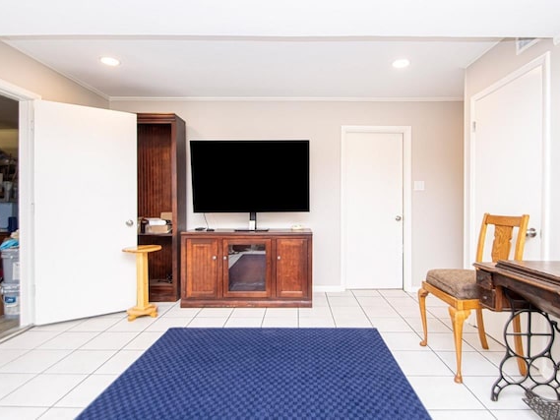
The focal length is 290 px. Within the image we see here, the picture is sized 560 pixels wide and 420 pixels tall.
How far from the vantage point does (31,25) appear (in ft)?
6.03

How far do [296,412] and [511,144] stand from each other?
231 centimetres

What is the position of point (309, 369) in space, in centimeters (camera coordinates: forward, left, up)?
(192, -20, -106)

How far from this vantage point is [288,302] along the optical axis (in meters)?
3.07

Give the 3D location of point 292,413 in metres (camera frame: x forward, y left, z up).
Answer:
(1.52, -0.07, -1.07)

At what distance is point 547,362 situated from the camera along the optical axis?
1.81 m

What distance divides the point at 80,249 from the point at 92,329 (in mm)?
732

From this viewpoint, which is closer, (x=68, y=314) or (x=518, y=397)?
(x=518, y=397)

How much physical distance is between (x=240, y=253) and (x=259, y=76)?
72.6 inches

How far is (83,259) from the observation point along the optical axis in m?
2.82

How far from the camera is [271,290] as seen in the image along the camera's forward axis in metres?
3.10

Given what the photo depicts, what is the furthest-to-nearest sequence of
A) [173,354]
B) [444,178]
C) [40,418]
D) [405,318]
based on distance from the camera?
[444,178] > [405,318] > [173,354] > [40,418]

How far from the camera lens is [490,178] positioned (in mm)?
2282

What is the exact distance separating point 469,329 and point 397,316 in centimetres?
62

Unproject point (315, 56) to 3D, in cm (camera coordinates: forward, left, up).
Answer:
(250, -31, 133)

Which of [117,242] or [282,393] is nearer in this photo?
[282,393]

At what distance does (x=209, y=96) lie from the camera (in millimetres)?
3533

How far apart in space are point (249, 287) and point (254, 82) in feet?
7.19

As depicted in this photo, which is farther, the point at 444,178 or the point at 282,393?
the point at 444,178

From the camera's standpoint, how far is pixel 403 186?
360cm

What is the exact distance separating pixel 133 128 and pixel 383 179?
9.55 feet

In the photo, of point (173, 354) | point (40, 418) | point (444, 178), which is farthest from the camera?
point (444, 178)

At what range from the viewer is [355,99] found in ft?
11.5
